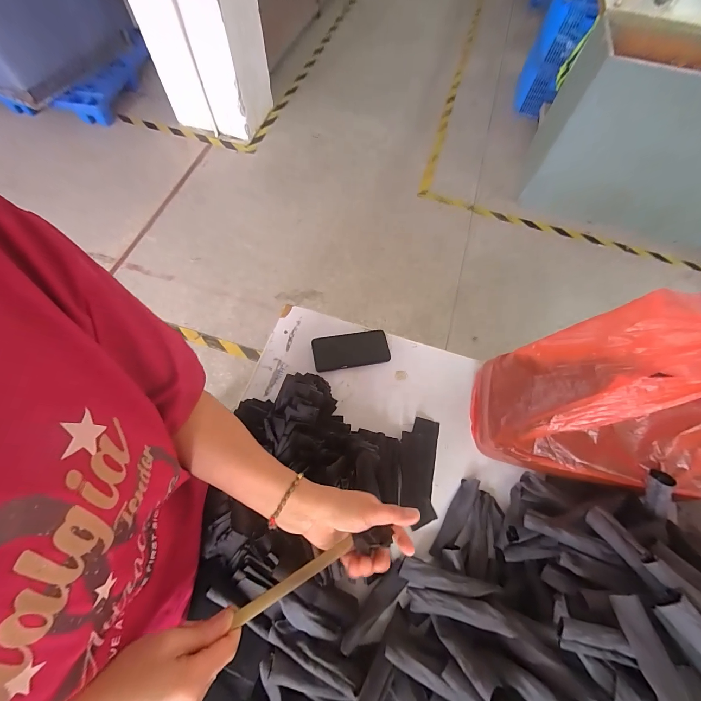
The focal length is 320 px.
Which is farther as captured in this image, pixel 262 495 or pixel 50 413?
pixel 262 495

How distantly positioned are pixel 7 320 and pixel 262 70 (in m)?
2.644

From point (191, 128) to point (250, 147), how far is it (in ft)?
1.366

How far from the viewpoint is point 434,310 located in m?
1.751

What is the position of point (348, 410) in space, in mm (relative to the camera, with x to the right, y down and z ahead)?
(-5, 122, 649)

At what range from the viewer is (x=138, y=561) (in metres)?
0.285

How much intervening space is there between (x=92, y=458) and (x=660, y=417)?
0.695m

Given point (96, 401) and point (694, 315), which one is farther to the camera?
point (694, 315)

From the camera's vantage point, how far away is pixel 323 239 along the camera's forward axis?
1.889 m

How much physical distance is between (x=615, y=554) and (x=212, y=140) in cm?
276.7

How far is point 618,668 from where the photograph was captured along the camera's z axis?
38.6cm

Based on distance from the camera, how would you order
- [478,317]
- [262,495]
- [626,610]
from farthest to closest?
1. [478,317]
2. [626,610]
3. [262,495]

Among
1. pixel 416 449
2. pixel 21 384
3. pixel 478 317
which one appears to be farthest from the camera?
pixel 478 317

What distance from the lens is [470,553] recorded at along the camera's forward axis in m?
0.539

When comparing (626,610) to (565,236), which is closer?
(626,610)

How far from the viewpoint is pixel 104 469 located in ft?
0.766

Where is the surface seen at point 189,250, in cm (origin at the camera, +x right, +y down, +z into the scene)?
(-91.3, -56.5, 182.1)

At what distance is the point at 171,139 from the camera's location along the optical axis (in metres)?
2.151

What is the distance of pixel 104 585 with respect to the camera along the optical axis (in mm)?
240

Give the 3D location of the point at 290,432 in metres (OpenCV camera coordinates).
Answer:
(-0.104, 0.142, 0.558)

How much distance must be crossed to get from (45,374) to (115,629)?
241 mm

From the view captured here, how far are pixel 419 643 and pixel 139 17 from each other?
2.813 metres

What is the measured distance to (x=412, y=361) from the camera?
705 mm
